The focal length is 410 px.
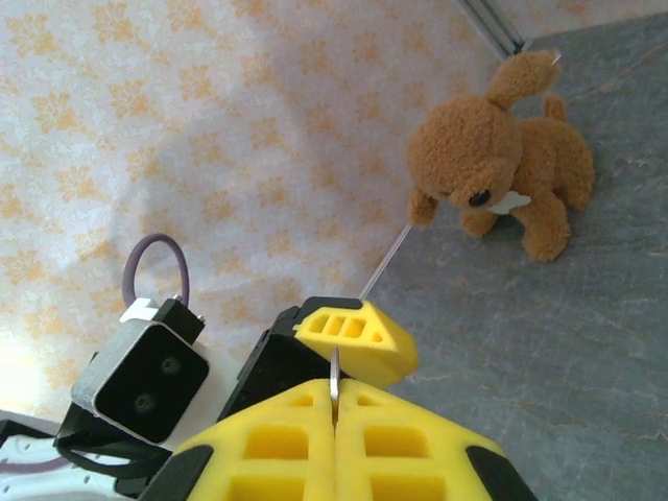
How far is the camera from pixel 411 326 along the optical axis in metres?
0.60

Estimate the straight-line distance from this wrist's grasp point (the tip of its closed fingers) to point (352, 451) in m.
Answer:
0.03

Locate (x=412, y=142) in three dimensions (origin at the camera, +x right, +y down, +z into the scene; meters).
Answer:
(0.079, -0.110, 0.429)

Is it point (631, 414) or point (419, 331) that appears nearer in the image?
point (631, 414)

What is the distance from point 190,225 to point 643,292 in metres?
0.60

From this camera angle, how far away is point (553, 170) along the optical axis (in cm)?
46.1

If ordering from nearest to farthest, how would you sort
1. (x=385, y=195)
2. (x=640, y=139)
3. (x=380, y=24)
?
(x=640, y=139) < (x=380, y=24) < (x=385, y=195)

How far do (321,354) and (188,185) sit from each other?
0.51 m

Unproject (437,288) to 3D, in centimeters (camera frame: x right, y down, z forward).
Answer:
(14.5, 6.1, 59.5)

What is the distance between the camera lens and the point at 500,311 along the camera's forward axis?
1.628ft

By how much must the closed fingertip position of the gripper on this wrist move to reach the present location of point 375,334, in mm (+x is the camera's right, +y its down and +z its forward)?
(16, 4, 88)

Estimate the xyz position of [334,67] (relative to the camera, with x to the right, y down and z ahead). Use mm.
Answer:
(-6, -295, 666)

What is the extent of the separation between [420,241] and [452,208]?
0.07 m

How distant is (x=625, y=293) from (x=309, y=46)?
54.7 centimetres

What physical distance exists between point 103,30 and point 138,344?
539 mm

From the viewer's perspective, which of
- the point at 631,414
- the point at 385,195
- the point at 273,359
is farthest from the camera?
the point at 385,195

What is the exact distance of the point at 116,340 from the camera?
182mm

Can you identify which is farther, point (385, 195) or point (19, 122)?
point (385, 195)

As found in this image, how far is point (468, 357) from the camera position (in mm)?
501

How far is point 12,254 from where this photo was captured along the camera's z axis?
57.2 cm

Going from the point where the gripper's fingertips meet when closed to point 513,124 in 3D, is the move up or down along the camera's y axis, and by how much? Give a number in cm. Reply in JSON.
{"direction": "up", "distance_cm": 15.7}

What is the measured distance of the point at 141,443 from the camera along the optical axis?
238 mm

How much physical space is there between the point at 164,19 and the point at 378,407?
0.64 m

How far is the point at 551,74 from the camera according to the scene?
1.272ft

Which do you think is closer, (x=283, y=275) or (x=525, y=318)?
(x=525, y=318)

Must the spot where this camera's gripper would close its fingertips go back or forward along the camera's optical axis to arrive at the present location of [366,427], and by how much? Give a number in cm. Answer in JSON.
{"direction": "back", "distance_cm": 2.2}

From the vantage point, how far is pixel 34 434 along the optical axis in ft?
1.29
